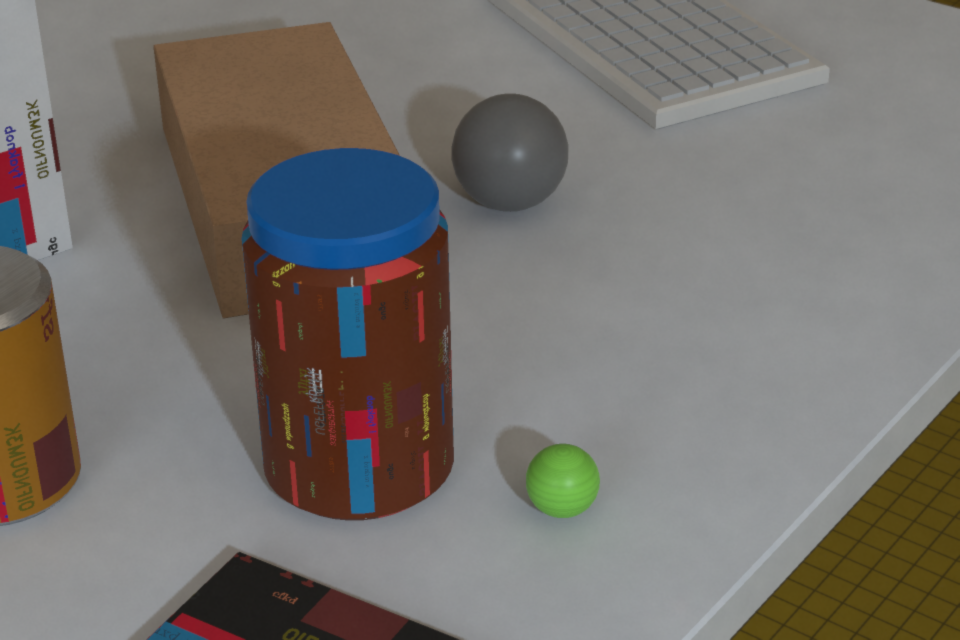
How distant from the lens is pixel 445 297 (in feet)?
2.748

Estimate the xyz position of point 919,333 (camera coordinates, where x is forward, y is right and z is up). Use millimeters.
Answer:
(993, 227, -7)

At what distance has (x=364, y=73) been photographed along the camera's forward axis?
4.108 ft

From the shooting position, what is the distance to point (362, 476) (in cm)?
85.1

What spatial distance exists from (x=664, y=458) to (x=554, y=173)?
22.6 centimetres

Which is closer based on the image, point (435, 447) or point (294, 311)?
point (294, 311)

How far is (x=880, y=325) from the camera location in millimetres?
999

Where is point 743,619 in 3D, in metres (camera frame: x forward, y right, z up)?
(0.851, 0.117, -0.133)

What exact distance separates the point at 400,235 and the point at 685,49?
0.491m

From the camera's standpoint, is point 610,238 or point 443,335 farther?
point 610,238

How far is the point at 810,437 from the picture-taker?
92.0 centimetres

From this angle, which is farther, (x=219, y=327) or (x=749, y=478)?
(x=219, y=327)

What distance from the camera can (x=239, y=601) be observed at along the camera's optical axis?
814 millimetres

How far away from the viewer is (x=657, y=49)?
1.237 m

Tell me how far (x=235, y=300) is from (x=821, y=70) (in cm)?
43.2

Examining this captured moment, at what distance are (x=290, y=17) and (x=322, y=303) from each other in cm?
56.6

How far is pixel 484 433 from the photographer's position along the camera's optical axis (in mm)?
926
